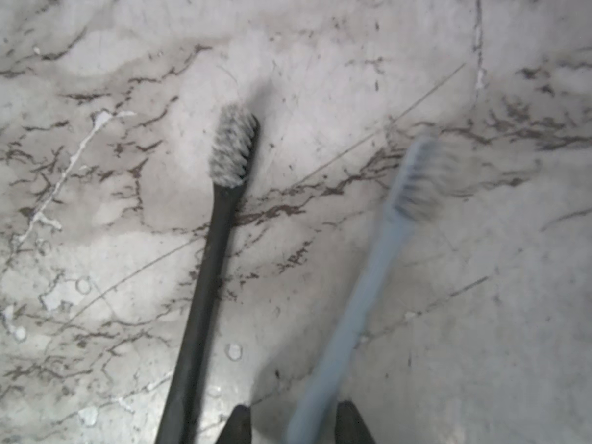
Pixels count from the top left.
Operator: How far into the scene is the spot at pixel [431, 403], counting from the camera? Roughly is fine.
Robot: I'd estimate 92 millimeters.
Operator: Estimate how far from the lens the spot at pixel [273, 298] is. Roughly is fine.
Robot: The spot at pixel [273, 298] sits about 98 millimeters away.
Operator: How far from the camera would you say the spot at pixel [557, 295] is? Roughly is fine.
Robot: Roughly 88 millimeters from the viewpoint.
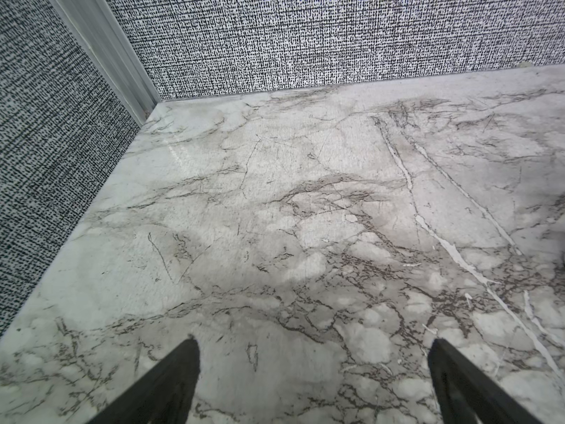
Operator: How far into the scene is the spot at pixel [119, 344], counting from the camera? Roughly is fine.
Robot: I'd estimate 189 millimeters.
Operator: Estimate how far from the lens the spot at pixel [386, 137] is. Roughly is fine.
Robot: The spot at pixel [386, 137] sits about 267 millimeters away.
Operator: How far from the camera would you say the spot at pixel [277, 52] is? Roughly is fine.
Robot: Roughly 370 millimeters from the viewpoint.
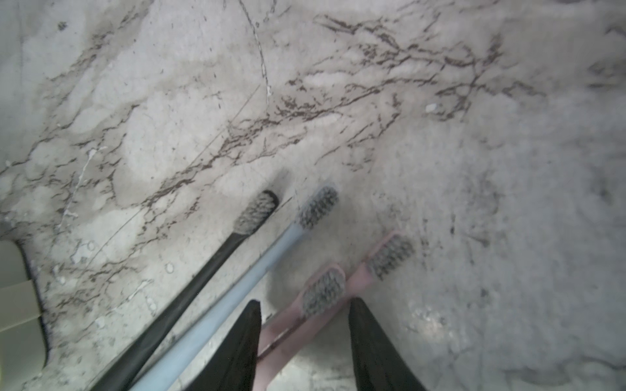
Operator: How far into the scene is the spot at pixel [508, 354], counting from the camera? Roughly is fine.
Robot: I'd estimate 85 millimeters.
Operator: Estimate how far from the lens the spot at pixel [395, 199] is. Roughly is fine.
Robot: The spot at pixel [395, 199] sits about 95 millimeters away.
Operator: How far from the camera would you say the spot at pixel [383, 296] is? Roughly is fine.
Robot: Roughly 95 millimeters from the viewpoint.
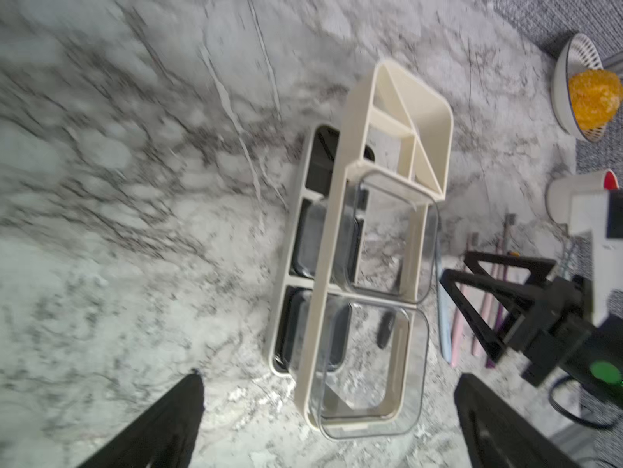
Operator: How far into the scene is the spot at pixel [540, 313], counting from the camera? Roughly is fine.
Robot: I'd estimate 174 millimeters.
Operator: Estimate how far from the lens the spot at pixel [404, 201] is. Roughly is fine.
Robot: The spot at pixel [404, 201] sits about 203 millimeters away.
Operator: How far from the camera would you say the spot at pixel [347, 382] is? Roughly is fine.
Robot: Roughly 274 millimeters from the viewpoint.
